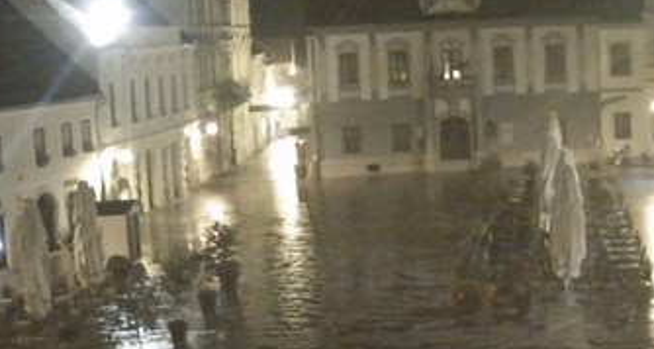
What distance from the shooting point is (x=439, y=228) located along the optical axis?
4862cm

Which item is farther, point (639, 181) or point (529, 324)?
point (639, 181)

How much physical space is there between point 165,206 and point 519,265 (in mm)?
25296

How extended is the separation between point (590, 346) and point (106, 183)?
89.9 ft

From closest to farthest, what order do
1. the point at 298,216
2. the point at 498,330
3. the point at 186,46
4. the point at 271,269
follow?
the point at 498,330
the point at 271,269
the point at 298,216
the point at 186,46

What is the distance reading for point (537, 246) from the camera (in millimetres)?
38851

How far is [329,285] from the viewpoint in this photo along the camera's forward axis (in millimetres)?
37747

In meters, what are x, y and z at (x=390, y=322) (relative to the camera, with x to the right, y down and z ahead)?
(1.40, 3.27, 32.32)

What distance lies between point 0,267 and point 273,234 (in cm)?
946

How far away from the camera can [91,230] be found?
35618 millimetres

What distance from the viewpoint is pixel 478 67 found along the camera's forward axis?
70.2 meters

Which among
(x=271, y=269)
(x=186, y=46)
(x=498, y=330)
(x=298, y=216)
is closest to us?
(x=498, y=330)

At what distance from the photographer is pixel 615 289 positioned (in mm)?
34572

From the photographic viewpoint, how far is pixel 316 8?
71668 millimetres

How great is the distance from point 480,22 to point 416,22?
310 centimetres

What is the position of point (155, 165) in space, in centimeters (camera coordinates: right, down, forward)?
(-686, -33, 6005)

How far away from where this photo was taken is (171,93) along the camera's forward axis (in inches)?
2522

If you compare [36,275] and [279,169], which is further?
[279,169]

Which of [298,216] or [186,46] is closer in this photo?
[298,216]

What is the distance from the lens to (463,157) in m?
70.0

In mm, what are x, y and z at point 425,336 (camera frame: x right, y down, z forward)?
(2077, 3403, 30743)

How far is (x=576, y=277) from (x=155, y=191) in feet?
91.9

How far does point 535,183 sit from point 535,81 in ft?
69.6
